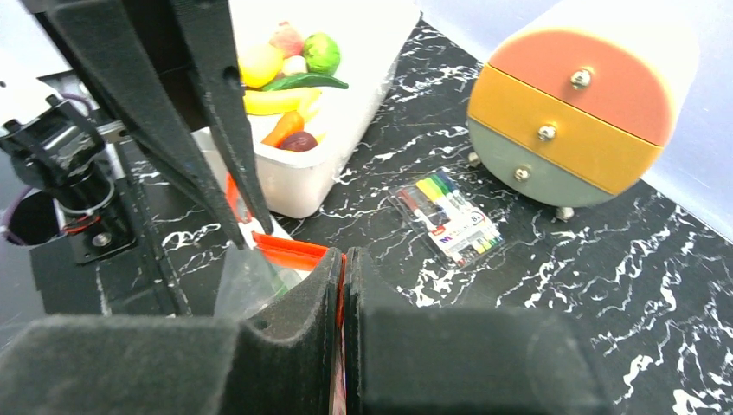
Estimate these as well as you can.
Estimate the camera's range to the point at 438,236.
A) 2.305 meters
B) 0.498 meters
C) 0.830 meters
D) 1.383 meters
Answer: B) 0.498 meters
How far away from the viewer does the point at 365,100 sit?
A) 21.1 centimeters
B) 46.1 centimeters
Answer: B) 46.1 centimeters
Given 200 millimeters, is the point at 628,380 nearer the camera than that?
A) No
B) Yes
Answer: A) No
